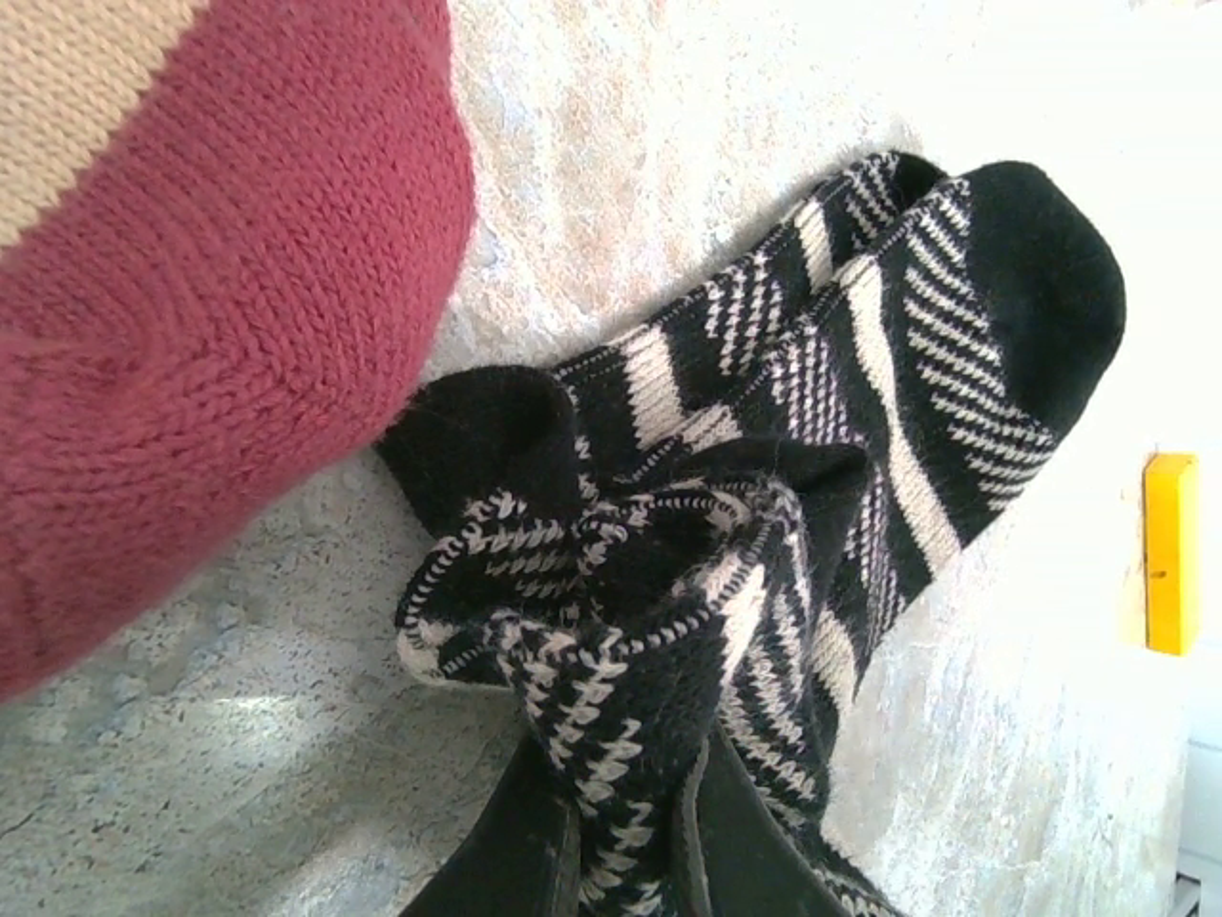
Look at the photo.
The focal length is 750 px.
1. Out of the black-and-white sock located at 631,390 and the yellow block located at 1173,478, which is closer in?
The black-and-white sock
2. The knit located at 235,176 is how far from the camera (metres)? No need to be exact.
0.06 m
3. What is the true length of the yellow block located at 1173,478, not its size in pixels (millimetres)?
95 mm
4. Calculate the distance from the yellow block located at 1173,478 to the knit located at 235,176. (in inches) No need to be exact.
15 in
